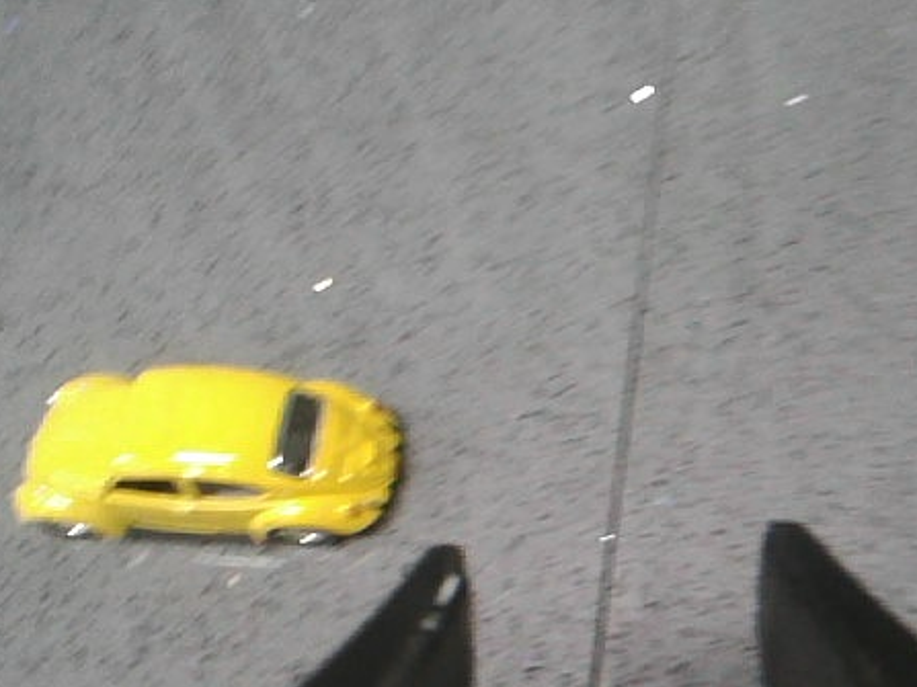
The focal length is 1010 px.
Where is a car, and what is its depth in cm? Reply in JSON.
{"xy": [175, 450], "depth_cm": 27.7}
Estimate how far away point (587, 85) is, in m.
0.40
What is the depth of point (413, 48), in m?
0.41
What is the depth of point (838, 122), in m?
0.38
